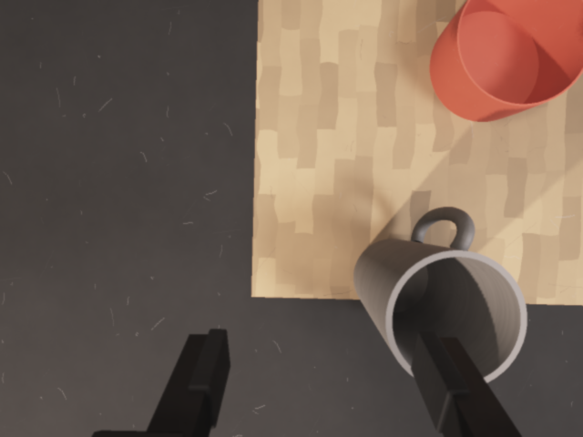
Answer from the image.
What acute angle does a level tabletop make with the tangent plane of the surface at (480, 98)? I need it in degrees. 90
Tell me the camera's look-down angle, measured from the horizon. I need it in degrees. 88
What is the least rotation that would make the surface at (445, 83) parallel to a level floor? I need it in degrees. 88
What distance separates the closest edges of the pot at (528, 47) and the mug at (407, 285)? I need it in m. 0.089
